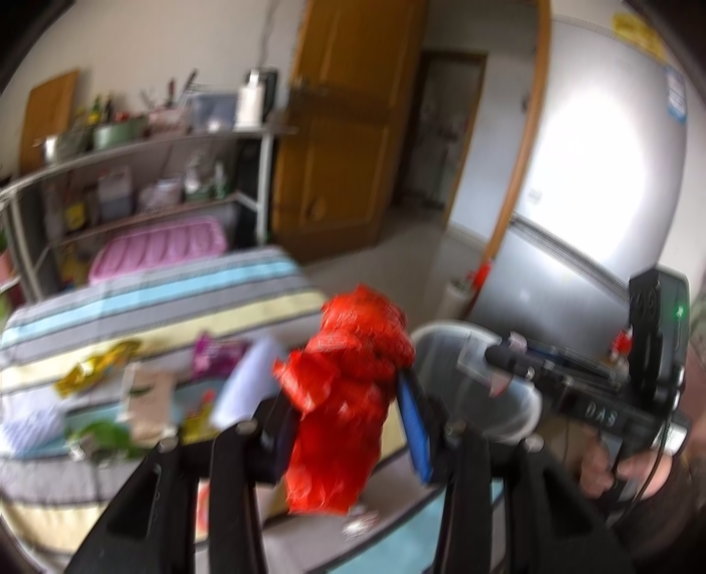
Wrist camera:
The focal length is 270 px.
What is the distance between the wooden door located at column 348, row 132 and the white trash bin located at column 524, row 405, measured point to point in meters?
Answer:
1.330
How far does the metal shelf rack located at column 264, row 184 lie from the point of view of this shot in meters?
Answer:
0.939
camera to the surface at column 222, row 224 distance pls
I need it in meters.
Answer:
1.250
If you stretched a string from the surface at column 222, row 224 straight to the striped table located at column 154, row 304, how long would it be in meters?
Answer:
1.101
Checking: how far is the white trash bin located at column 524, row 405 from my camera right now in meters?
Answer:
0.342
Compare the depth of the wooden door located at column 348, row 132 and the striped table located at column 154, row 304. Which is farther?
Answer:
wooden door
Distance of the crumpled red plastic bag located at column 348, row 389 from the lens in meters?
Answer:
0.098
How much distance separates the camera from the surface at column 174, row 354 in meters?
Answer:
0.251
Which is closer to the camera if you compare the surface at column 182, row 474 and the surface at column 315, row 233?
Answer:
surface at column 182, row 474
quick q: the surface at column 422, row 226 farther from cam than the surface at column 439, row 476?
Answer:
yes
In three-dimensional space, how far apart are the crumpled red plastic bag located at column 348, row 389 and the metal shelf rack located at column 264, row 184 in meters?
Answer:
1.027
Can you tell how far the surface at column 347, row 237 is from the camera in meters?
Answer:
1.573
